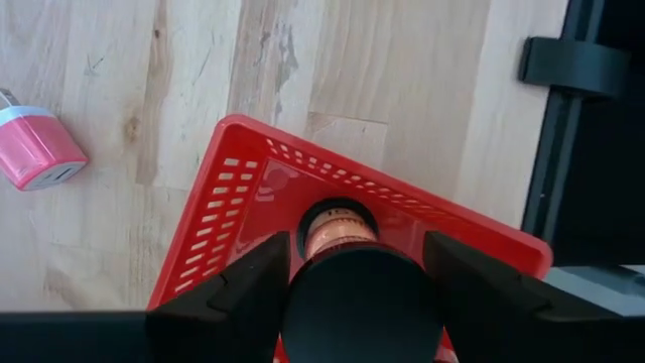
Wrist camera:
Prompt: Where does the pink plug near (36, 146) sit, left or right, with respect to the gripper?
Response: From what I can see, left.

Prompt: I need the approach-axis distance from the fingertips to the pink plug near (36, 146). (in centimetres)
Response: 5.5 centimetres or so.

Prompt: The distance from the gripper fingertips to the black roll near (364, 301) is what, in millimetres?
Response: Roughly 31 millimetres.

